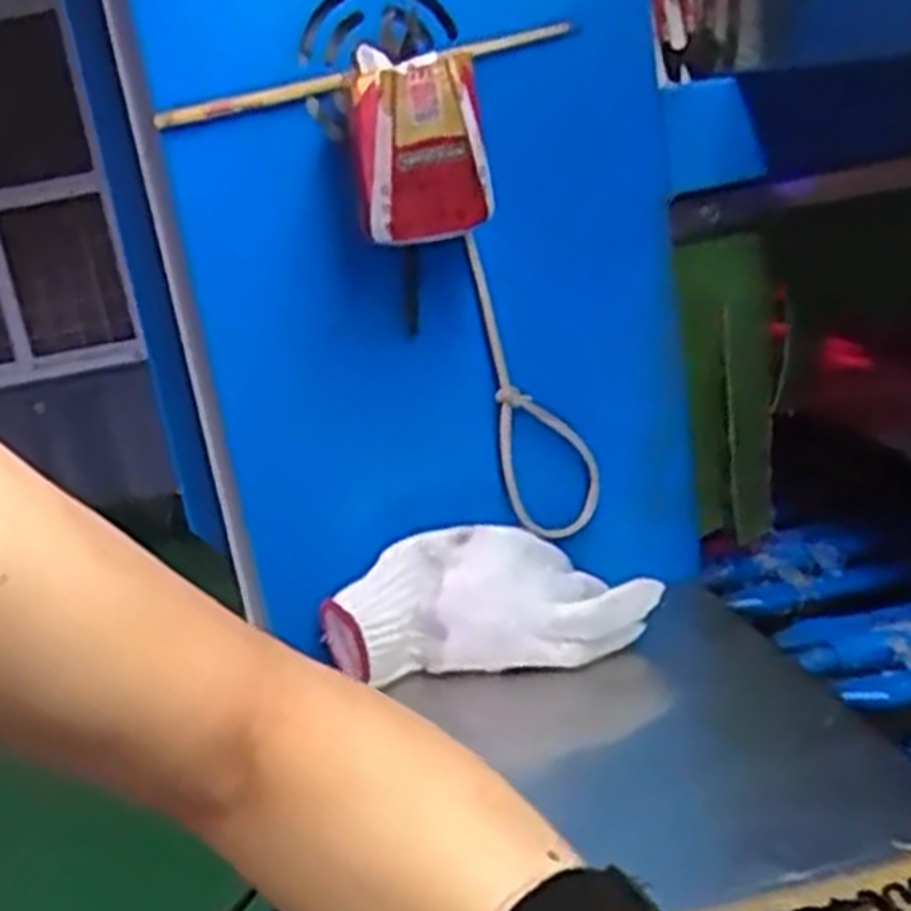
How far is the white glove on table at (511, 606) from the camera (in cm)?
64.5
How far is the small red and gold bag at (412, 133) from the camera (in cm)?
57.7
